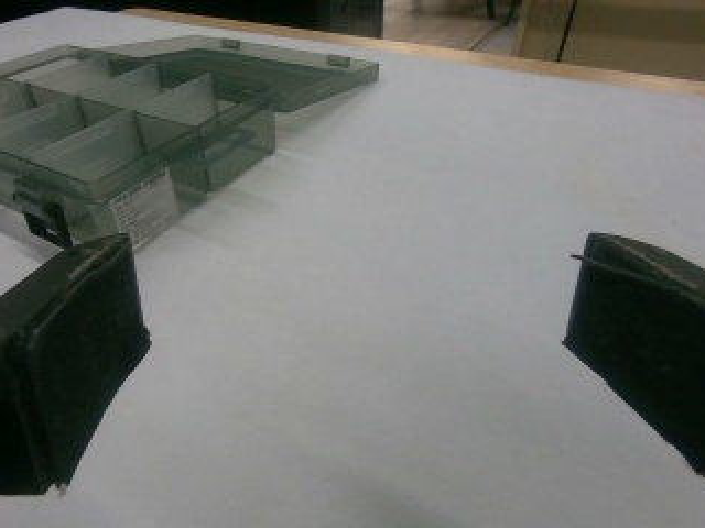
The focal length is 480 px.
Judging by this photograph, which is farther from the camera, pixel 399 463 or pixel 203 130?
pixel 203 130

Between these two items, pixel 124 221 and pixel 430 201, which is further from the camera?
pixel 430 201

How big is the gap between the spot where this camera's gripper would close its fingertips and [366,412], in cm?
6.1

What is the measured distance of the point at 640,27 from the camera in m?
1.27

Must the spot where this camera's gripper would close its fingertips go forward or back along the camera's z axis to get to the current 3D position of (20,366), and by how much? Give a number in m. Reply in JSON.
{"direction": "back", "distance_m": 0.056}

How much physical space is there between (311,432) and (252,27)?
0.55 metres

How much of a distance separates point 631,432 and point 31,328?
0.16m

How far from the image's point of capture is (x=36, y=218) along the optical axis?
8.32 inches

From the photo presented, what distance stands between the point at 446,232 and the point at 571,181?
8.7 centimetres

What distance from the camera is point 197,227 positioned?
23.7cm

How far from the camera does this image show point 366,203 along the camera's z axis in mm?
252

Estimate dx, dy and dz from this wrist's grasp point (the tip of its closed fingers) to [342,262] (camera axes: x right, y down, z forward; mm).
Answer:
(-6, -9, 103)

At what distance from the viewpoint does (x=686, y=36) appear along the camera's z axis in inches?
49.47

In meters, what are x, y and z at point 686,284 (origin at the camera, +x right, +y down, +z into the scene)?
(0.050, 0.003, 0.076)

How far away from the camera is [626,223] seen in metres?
0.24

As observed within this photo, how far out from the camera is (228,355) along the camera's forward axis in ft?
0.58

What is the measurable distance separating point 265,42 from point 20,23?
33.2cm

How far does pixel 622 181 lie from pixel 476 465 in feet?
0.63

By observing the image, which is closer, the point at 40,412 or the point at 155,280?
the point at 40,412

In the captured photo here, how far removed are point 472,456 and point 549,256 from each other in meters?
0.11

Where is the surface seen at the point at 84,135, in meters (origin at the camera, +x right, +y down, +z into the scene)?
(-0.131, -0.063, 0.224)

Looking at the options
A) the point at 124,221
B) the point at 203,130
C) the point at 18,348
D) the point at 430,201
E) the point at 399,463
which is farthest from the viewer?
the point at 430,201

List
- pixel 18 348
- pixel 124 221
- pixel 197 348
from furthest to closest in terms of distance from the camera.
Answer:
pixel 124 221
pixel 197 348
pixel 18 348

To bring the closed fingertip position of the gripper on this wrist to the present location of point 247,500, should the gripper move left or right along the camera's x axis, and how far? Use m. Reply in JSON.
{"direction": "left", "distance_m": 0.031}

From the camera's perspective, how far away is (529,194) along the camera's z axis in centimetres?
25.8

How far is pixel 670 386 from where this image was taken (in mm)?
79

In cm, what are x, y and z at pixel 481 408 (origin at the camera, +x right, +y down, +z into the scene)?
(4.2, 4.7, 15.9)
